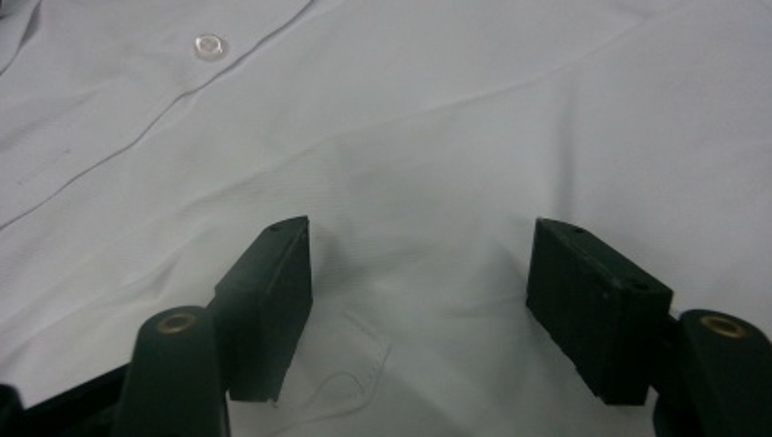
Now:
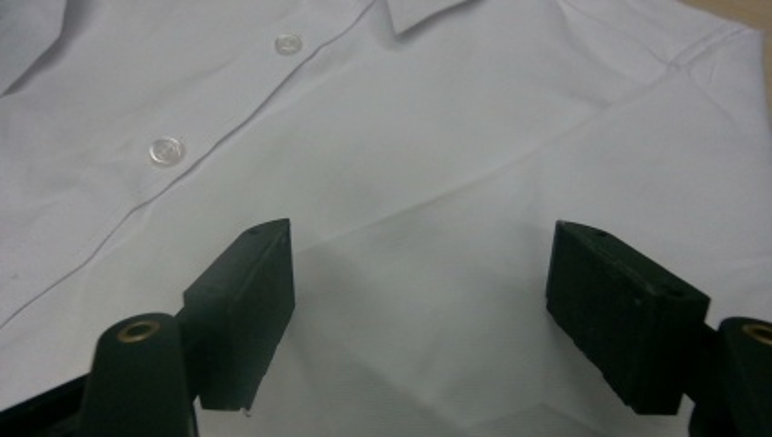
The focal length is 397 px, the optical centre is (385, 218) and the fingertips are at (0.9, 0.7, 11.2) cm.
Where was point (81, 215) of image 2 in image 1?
[126, 102]
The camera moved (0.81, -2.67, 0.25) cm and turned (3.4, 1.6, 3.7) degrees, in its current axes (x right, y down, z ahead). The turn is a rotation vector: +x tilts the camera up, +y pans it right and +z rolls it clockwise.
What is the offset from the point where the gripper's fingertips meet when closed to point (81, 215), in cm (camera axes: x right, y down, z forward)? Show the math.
Match in image 1: (126, 102)
Lens distortion: small
Without the rotation = (126, 102) rotated by (-3.4, -1.6, -3.7) degrees = (107, 142)
Parallax in y = 142 - 215 = -73 px
Pixels from centre = 142 - 218 = -76 px
Depth = (focal length × move down - pixels from centre × move ahead) / parallax = (397 × (-2.67) - (-76) × 0.25) / (-73) = (-1059.99 - (-19)) / (-73) = -1040.99 / (-73) = 14.3 cm
Right of the camera = (x - centre x) × depth / focal length = (81 - 385) × 14.3 / 397 = -11.0 cm
Down from the camera = (y - centre y) × depth / focal length = (215 - 218) × 14.3 / 397 = -0.1 cm
From the fingertips = (right, down, depth) - fingertips = (-11.0, -0.1, 14.3) - (0.9, 0.7, 11.2) = (-11.9, -0.8, 3.1) cm
Would the fingertips close on that exact spot? no
